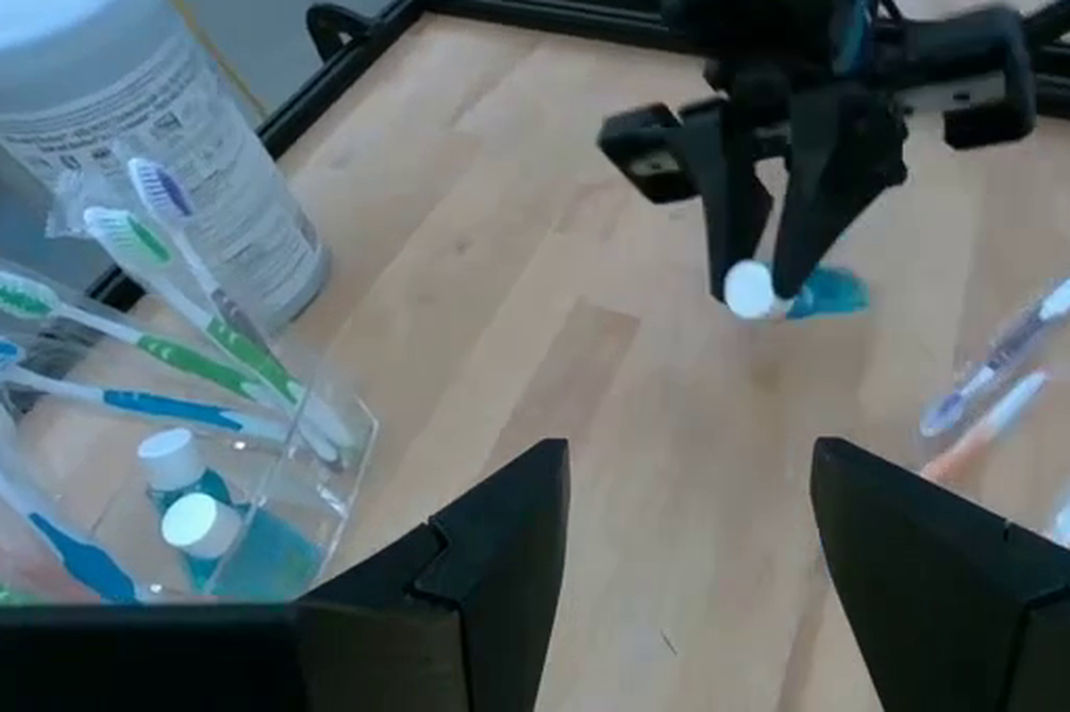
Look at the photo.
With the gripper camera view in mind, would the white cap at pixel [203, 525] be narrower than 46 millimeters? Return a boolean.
true
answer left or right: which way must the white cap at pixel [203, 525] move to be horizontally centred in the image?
right
